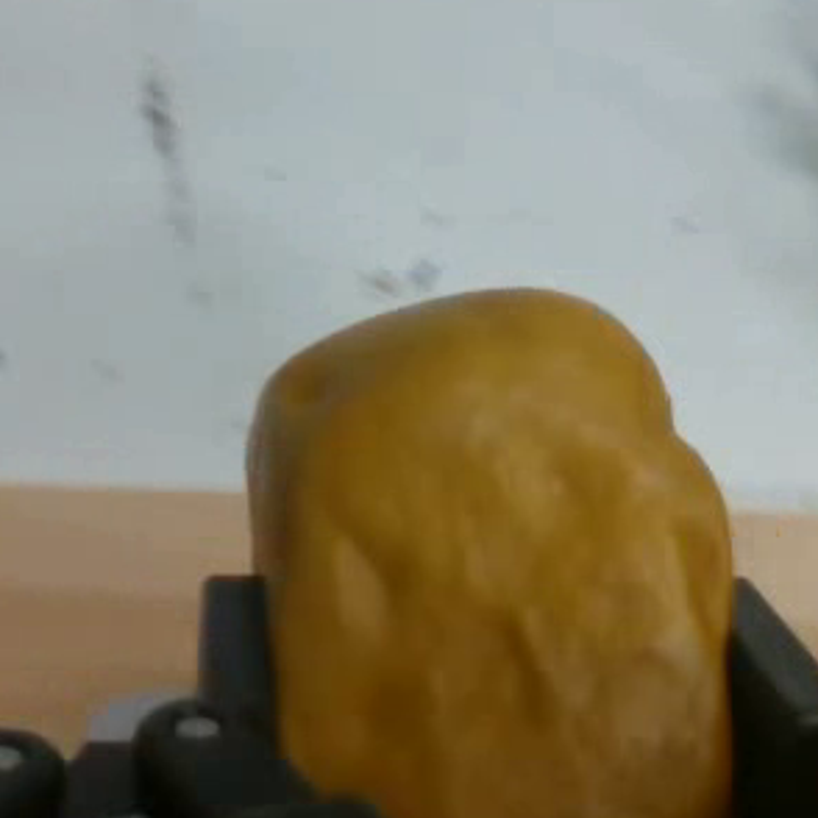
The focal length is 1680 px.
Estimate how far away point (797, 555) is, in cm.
31.1
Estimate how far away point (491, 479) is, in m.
0.156
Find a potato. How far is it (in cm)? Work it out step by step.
Pixel: (499, 582)
Opposite edges: (272, 625), (730, 594)
Span in pixels = sqrt((730 - 272)**2 + (625 - 594)**2) = 459 px
Real span ~ 4.2 cm
Distance from the camera = focal length * real span / span in pixels = 1680 * 4.2 / 459 = 15.4 cm
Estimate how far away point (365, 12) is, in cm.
37.3
